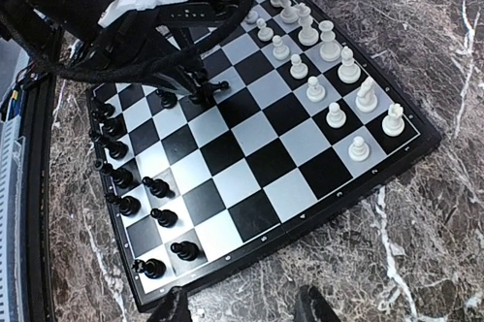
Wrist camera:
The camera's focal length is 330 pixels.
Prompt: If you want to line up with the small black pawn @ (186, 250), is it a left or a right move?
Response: Left.

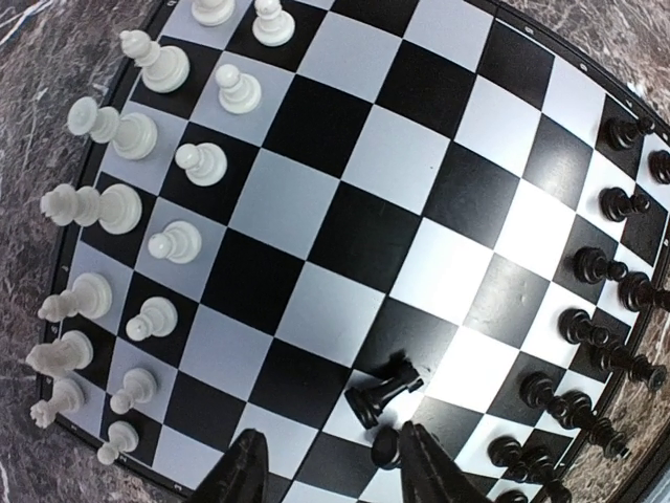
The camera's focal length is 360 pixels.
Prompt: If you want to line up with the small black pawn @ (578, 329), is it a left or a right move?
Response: Right.

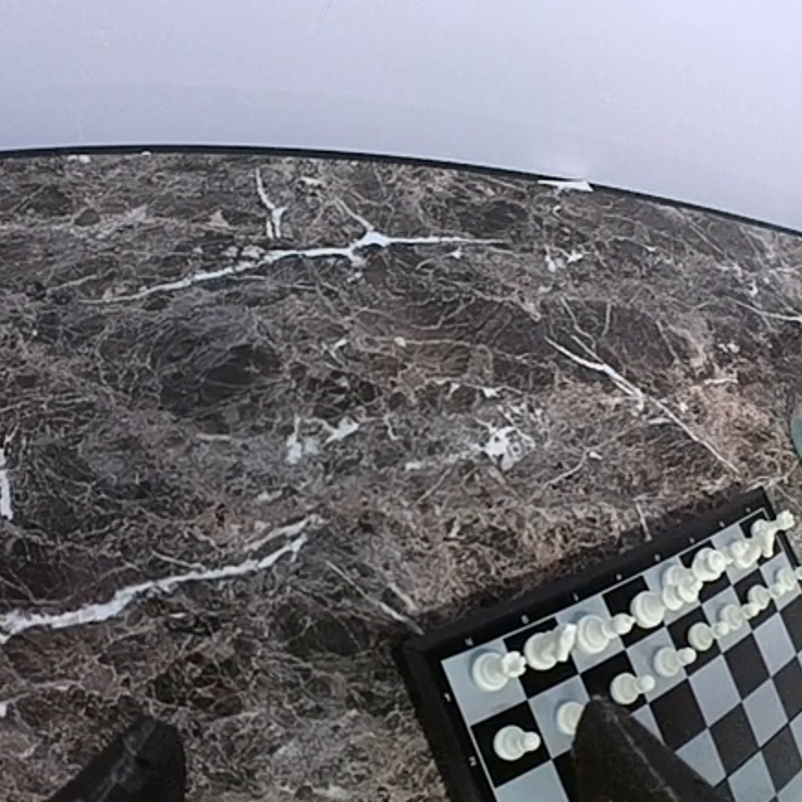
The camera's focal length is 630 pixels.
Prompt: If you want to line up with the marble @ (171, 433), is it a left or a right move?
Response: Left.

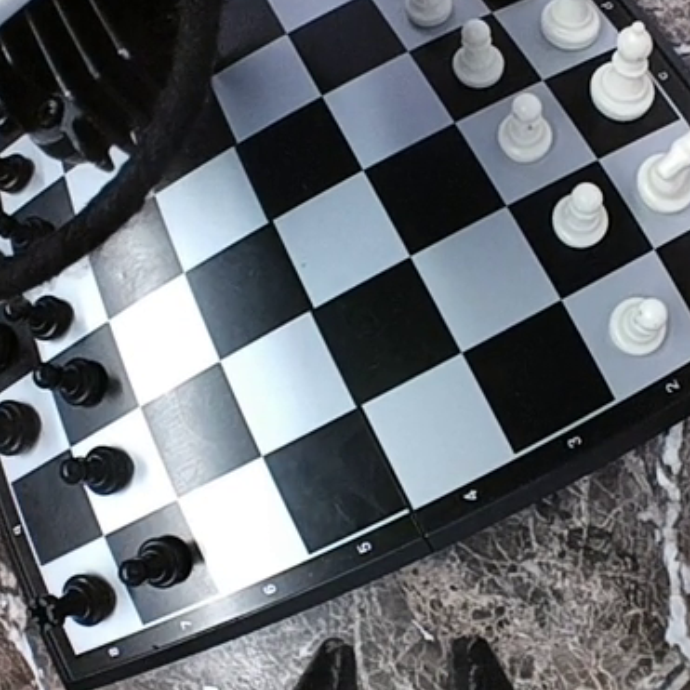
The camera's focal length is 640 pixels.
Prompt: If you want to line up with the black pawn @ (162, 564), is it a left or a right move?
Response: Left.

